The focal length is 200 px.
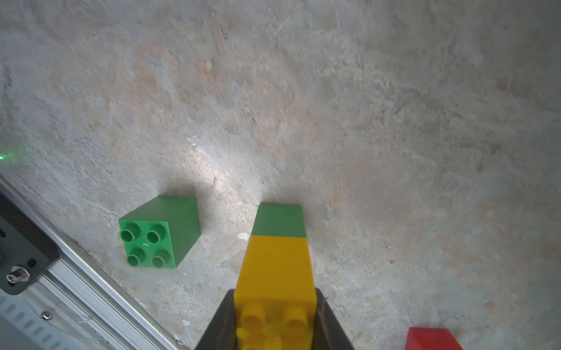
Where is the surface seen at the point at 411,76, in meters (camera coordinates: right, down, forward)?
(0.079, -0.057, 0.112)

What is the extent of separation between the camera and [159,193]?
146 millimetres

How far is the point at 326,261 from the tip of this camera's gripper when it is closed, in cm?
7.0

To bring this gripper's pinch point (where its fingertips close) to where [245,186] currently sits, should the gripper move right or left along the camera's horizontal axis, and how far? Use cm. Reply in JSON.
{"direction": "left", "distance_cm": 2.0}

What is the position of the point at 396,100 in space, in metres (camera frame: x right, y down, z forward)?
(0.073, -0.046, 0.116)

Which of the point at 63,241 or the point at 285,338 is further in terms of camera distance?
the point at 63,241

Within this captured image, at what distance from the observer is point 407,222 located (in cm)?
13.7

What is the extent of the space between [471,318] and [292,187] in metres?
0.177

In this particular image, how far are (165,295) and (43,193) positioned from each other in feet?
0.402

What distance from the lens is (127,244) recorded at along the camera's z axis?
0.386 feet

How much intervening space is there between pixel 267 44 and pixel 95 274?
224mm

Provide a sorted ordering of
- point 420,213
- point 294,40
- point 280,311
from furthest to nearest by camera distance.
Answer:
point 420,213 → point 294,40 → point 280,311

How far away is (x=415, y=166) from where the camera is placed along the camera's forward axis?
126 mm

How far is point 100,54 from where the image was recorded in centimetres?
12.1

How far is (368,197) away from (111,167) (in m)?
0.184

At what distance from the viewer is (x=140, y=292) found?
0.580ft

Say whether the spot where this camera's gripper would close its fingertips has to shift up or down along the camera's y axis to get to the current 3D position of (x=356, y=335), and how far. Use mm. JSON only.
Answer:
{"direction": "down", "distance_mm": 74}

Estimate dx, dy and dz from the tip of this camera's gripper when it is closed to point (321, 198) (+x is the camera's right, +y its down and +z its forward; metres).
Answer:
(0.033, -0.041, 0.042)

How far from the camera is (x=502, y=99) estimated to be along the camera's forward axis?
112 millimetres

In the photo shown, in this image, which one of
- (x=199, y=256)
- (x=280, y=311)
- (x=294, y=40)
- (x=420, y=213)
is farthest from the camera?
(x=199, y=256)

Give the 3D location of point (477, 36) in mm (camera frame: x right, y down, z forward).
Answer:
(109, -73, 105)

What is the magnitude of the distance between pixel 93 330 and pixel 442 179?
327 mm

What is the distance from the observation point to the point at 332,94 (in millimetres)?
118

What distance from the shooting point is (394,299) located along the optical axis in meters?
0.158

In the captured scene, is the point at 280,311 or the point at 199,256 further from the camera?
the point at 199,256

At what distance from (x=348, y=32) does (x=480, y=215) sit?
0.459 ft

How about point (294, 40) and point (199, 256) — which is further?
point (199, 256)
